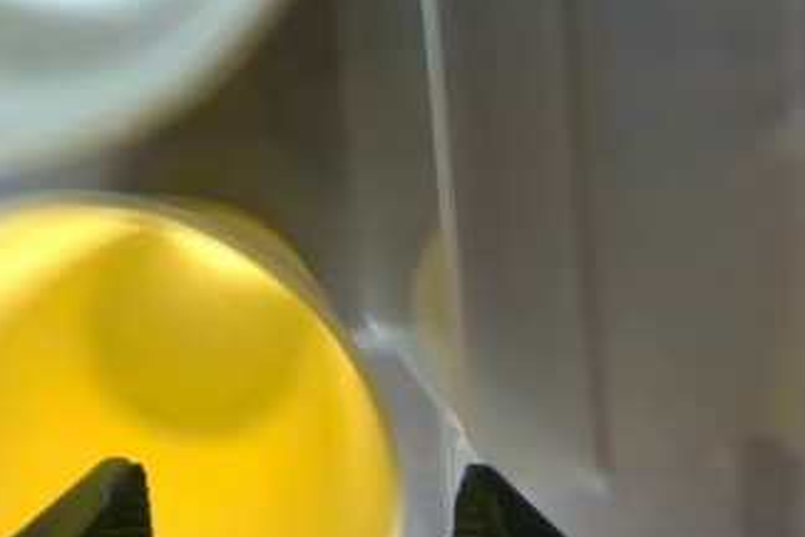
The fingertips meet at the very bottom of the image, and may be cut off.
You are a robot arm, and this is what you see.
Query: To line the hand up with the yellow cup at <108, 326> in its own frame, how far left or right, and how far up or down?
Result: The alignment correction needed for the yellow cup at <108, 326> in the gripper's frame is 4.2 cm left and 2.4 cm down.
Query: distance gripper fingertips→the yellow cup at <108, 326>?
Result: The Euclidean distance from the gripper fingertips to the yellow cup at <108, 326> is 9.9 cm.
